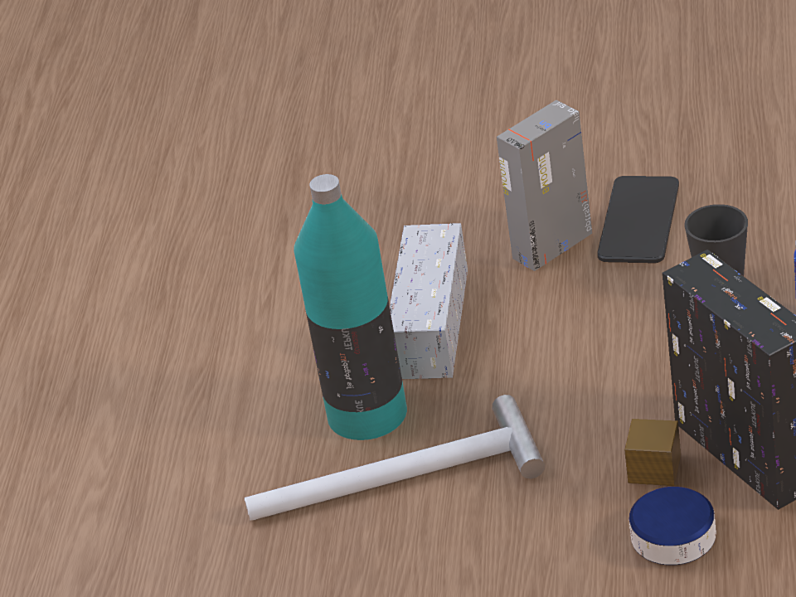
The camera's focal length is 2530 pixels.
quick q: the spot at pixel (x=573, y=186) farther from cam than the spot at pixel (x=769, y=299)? Yes.
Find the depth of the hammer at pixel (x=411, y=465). 2.66 m.
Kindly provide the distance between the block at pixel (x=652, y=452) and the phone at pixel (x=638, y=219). 0.45 m.
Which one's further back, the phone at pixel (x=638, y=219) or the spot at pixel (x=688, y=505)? The phone at pixel (x=638, y=219).
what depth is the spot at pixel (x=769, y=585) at 2.48 m.
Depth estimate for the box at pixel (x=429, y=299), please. 2.79 m.
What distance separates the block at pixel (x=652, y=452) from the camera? 2.58 m.
